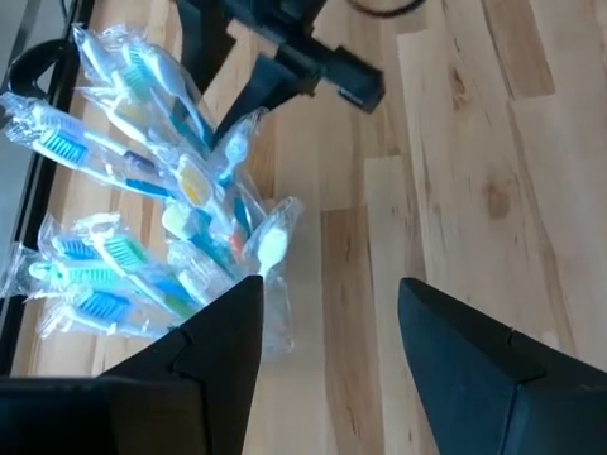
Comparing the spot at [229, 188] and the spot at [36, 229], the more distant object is the spot at [36, 229].
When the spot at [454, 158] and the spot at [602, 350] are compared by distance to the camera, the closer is the spot at [602, 350].
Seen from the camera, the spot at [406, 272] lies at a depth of 35 cm.
